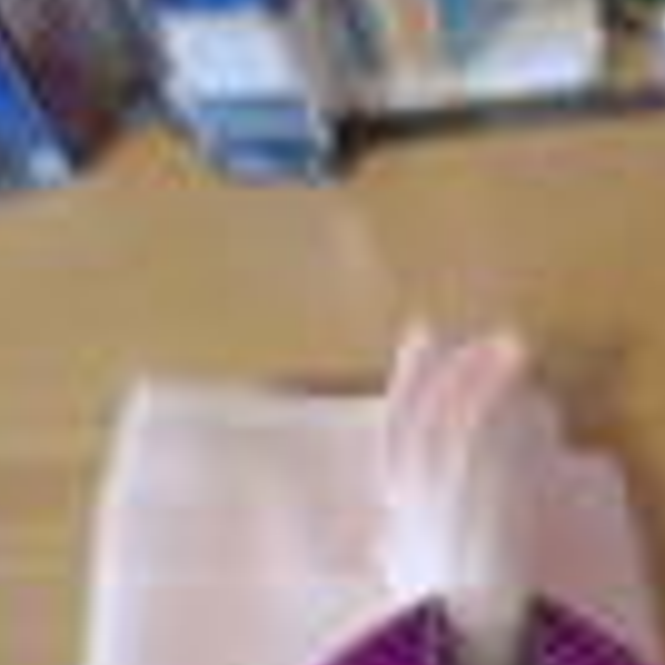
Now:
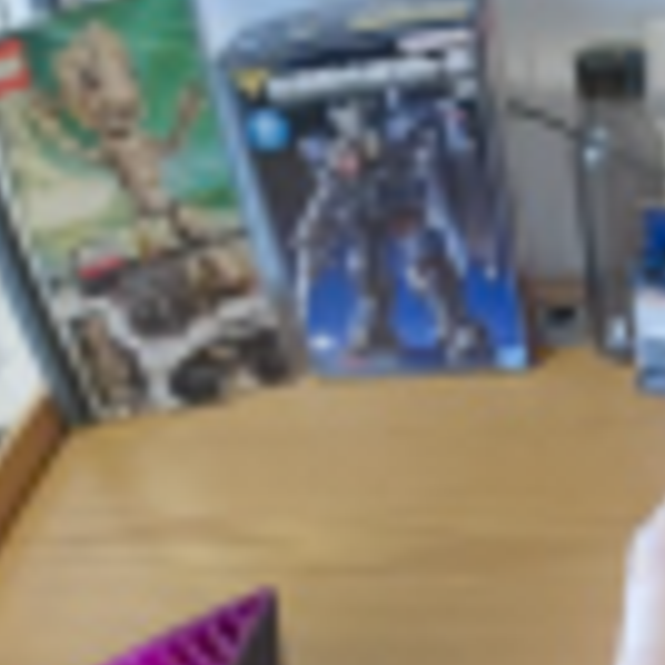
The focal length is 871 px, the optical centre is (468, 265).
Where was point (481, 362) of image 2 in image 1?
[13, 181]
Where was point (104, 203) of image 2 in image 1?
out of view
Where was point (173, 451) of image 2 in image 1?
out of view
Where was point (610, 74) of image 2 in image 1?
out of view
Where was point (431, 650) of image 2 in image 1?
out of view
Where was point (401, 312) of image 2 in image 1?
out of view
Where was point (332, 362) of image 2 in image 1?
out of view
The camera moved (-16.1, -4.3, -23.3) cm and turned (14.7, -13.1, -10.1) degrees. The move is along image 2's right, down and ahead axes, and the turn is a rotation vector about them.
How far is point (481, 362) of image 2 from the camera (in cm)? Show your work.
Match in image 1: (13, 181)
Lens distortion: too large to triangulate
Depth ≈ 72.9 cm
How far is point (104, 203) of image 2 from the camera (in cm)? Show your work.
Match in image 1: out of view, so can't triangulate
Depth ≈ 67.6 cm
